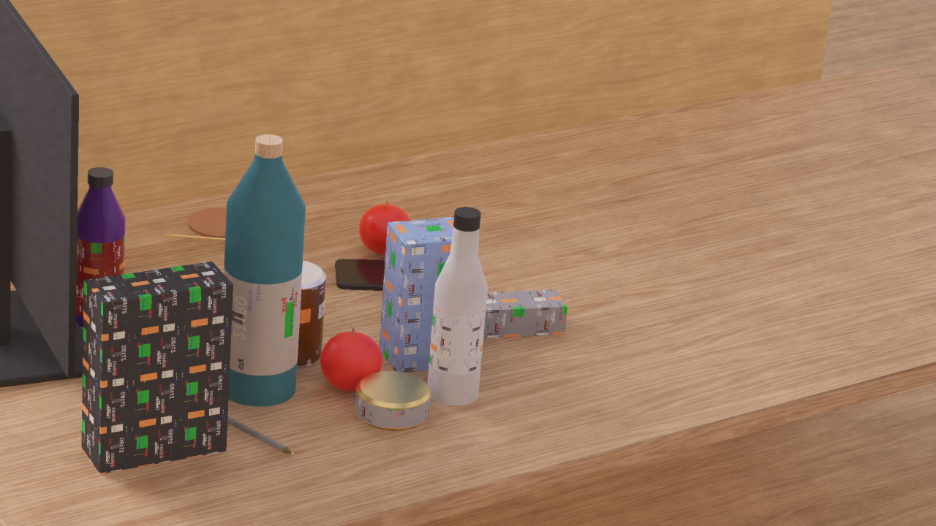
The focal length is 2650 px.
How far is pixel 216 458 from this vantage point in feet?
9.500

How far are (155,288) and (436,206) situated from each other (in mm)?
805

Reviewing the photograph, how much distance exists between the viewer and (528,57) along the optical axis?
3962mm

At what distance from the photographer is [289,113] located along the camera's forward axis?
12.327 feet

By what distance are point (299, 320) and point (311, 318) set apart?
0.068 metres

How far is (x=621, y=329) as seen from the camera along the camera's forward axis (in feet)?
10.676

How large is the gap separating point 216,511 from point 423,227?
466mm

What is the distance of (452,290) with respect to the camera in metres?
2.987

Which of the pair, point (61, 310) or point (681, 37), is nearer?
point (61, 310)

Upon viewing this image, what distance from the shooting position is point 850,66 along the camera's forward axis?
6162 millimetres

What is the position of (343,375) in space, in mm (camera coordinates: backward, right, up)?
(-3022, -142, -128)

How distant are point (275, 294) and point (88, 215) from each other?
0.926 feet

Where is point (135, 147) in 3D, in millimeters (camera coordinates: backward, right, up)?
(-3635, -456, 159)

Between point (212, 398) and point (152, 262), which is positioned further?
point (152, 262)

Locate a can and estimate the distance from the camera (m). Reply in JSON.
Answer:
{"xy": [393, 400], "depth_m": 2.971}

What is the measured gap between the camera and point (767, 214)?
3600mm

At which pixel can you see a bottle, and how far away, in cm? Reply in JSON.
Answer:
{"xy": [265, 278], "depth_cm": 293.8}

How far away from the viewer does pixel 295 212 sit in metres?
2.923

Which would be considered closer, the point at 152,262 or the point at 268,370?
the point at 268,370
